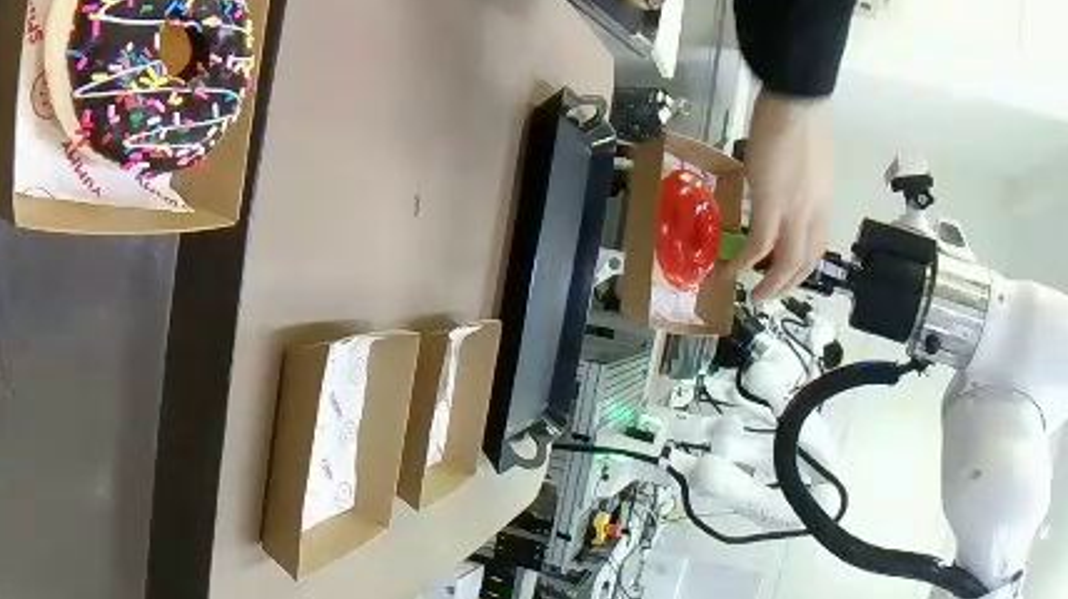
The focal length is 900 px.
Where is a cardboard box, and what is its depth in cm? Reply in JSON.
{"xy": [303, 542], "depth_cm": 56.1}
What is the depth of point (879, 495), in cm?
430.9
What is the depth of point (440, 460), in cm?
77.7
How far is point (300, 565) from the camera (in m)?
0.539
